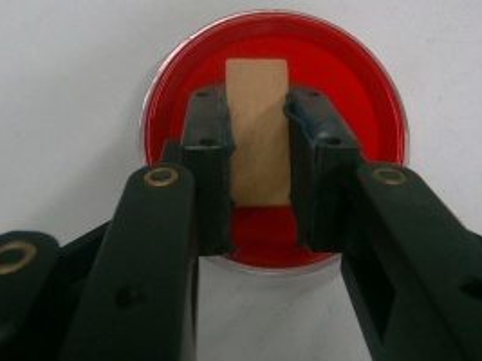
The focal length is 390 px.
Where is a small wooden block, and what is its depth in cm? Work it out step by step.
Pixel: (257, 76)
Endpoints: (256, 59), (259, 204)
Size in pixels = √((259 − 256)² + (204 − 59)²) = 145 px
Physical size ≈ 3.8 cm
Distance from the camera = focal length × physical size ÷ size in pixels = 390 × 3.8 ÷ 145 = 10.2 cm
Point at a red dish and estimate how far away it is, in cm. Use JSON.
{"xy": [334, 67], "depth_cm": 12.0}
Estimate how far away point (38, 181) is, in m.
0.124
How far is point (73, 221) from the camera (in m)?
0.122
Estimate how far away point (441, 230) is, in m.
0.063
